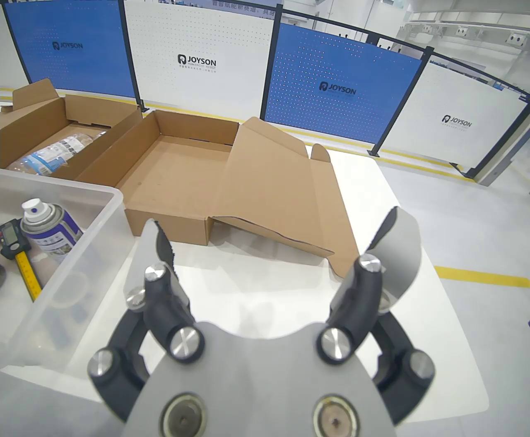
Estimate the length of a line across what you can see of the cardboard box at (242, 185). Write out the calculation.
Real size ≈ 48.3 cm
Endpoints: (99, 157), (344, 206)
Size in pixels = sqrt((344 - 99)^2 + (206 - 157)^2) = 250 px
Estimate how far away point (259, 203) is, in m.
0.333
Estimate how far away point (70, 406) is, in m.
0.167
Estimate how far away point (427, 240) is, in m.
1.558
